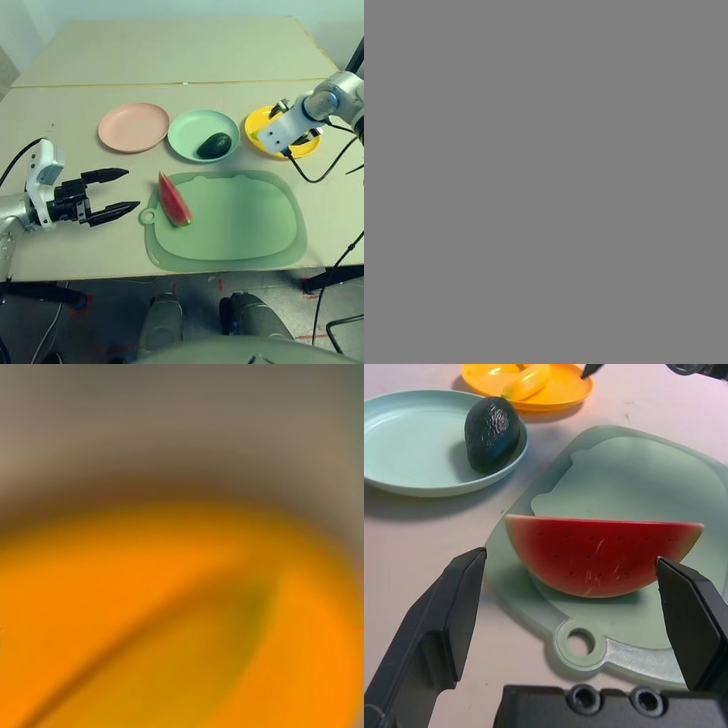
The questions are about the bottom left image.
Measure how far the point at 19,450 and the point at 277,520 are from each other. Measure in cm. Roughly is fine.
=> 8 centimeters
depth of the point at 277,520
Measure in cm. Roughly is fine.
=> 22 centimeters
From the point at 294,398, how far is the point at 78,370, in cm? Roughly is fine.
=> 6 centimeters
